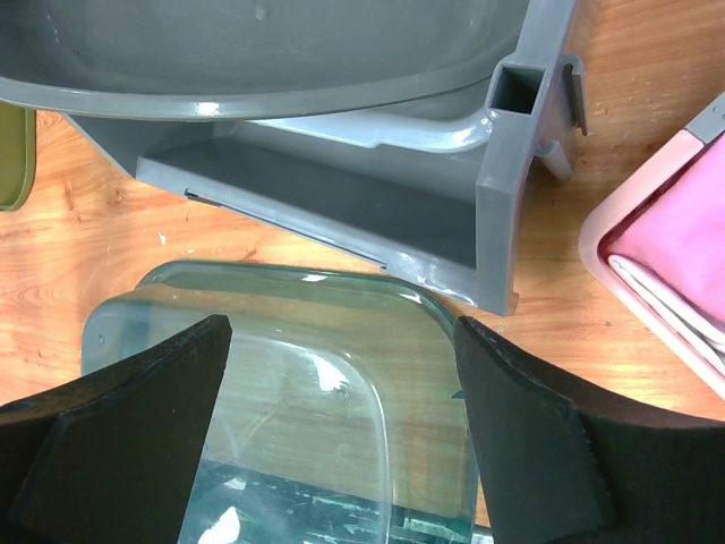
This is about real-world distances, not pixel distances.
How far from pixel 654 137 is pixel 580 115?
0.106m

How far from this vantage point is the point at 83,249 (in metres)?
0.514

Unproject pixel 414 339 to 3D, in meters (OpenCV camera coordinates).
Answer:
(0.041, 0.052, 0.330)

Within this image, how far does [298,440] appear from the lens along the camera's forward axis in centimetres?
38.9

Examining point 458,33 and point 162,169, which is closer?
point 458,33

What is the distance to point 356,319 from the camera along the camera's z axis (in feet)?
1.152

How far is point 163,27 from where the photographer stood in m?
0.210

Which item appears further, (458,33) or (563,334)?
(563,334)

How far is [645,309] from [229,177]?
0.253 metres

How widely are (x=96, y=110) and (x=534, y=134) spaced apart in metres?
0.151

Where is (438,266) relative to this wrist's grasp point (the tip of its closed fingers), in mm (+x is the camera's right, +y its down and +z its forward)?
(47, -21, 76)

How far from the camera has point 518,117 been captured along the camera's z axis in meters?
0.127

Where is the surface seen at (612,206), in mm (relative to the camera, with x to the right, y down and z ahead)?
(110, -27, 190)

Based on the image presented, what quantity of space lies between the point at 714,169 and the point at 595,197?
0.296ft

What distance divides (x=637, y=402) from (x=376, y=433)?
29.5cm

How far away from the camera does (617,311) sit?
26.6cm

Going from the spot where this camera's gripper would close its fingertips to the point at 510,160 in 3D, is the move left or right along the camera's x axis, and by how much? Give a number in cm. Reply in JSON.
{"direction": "right", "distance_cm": 5.1}

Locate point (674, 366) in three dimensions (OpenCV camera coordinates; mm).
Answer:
(185, 57, 255)

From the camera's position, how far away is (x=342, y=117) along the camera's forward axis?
0.207 metres

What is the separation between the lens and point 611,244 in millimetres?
209

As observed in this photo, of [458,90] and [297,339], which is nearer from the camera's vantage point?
[458,90]

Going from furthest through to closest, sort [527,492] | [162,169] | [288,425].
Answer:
[288,425]
[162,169]
[527,492]

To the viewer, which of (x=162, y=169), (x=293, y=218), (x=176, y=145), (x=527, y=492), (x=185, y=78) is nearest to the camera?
(x=527, y=492)

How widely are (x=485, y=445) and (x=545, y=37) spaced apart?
0.373ft

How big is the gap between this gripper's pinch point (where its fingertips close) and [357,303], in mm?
200

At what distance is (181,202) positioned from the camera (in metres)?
0.431

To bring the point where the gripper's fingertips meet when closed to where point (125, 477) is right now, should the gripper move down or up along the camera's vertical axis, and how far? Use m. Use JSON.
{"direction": "down", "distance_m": 0.021}
